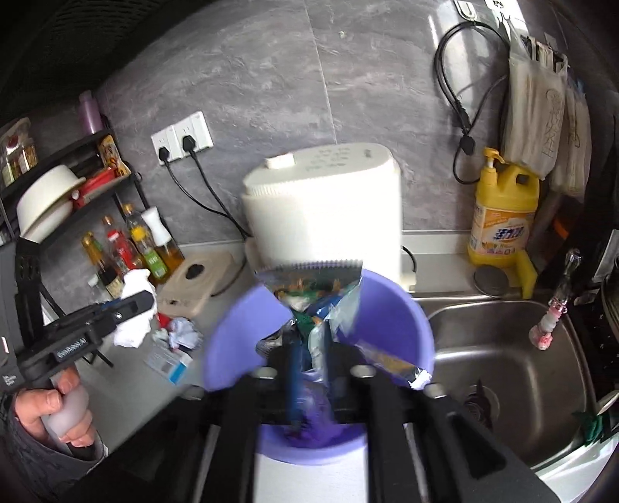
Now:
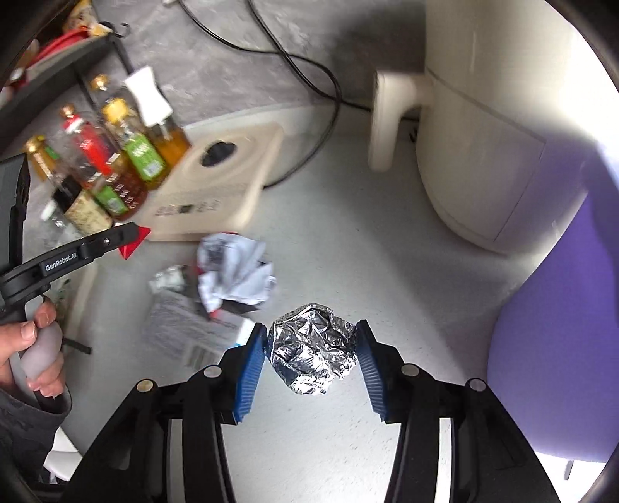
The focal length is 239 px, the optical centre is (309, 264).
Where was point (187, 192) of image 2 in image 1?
[176, 292]
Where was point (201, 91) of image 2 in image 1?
[187, 226]
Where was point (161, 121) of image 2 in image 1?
[165, 243]
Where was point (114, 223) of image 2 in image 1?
[135, 299]
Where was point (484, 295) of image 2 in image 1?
hidden
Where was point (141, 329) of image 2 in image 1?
[144, 356]
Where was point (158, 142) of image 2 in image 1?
[164, 256]
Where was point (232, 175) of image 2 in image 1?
[197, 287]
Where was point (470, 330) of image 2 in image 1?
hidden
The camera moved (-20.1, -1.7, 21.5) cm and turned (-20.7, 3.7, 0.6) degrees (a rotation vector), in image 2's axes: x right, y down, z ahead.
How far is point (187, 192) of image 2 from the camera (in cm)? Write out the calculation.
In image 1: (176, 292)
Lens distortion: too large to triangulate
Depth by eye ~ 26.9 cm
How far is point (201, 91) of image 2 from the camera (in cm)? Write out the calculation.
In image 1: (187, 226)
Lens distortion: too large to triangulate
Depth by eye ~ 28.9 cm
